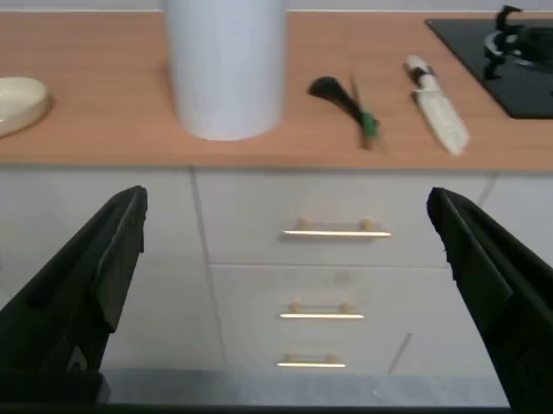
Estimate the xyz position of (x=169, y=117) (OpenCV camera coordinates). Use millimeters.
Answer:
(-128, -107, 445)

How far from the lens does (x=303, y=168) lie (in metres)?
0.43

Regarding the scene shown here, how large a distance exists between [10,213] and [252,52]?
15.22 inches

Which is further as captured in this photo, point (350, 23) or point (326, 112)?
point (350, 23)

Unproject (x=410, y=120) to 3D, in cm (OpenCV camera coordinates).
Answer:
(16.4, -10.8, 47.0)

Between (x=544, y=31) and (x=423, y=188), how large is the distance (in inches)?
16.07

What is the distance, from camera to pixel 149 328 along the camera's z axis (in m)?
0.71

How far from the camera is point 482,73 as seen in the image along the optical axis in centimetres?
56.2

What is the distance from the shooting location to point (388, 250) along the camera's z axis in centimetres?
54.2

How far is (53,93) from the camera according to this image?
19.10 inches

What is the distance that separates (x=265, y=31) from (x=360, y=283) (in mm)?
399

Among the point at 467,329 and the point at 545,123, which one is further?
the point at 467,329

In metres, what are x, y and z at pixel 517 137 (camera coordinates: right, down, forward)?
(0.280, -0.081, 0.448)

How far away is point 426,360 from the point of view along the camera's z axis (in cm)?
80.5

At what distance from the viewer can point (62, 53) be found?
0.59 m

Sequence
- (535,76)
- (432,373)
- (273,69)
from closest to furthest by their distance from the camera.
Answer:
1. (273,69)
2. (535,76)
3. (432,373)

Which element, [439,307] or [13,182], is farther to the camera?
[439,307]

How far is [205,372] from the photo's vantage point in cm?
91.4

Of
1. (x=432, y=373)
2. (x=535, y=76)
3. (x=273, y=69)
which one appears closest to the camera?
(x=273, y=69)

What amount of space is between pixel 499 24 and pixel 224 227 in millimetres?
601

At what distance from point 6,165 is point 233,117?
275 mm

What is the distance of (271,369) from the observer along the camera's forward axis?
0.84m

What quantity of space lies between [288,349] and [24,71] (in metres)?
0.67
